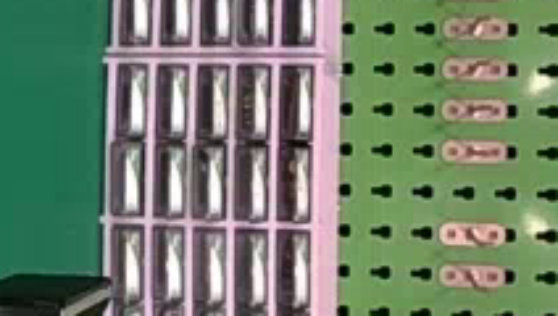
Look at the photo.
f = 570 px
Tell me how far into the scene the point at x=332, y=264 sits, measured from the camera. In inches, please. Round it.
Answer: 26
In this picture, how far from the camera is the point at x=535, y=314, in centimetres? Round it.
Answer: 65
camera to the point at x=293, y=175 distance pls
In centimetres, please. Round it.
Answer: 56
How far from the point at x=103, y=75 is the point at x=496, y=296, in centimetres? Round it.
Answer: 50
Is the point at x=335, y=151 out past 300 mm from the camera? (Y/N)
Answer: Y
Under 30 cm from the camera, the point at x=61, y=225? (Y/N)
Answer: N
